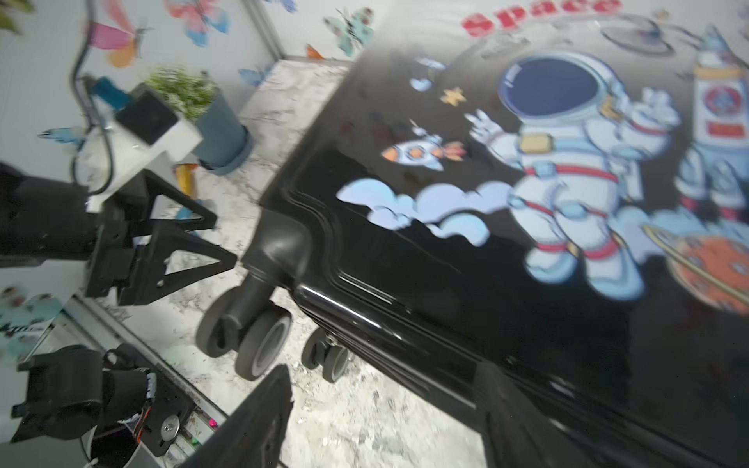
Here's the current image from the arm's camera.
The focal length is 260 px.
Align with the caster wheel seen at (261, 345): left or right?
Left.
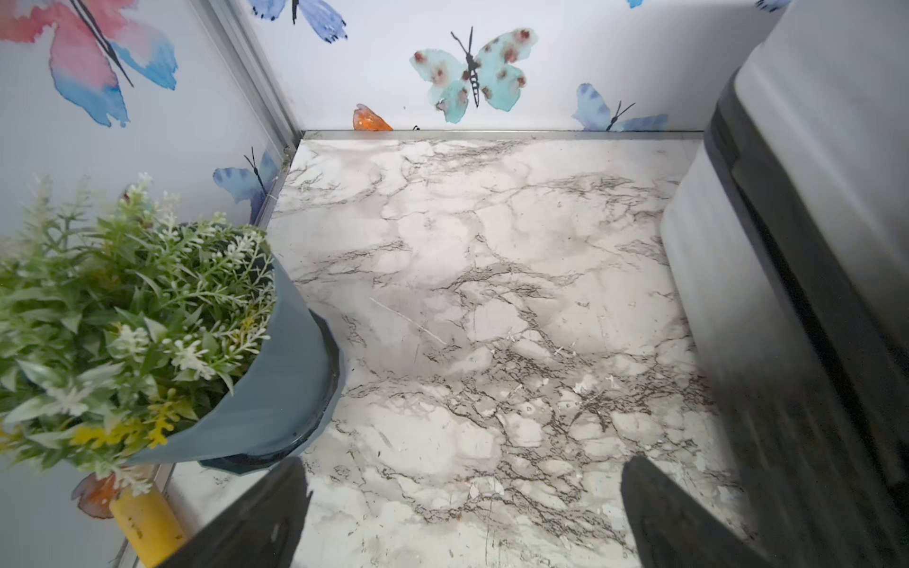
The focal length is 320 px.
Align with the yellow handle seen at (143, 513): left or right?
Left.
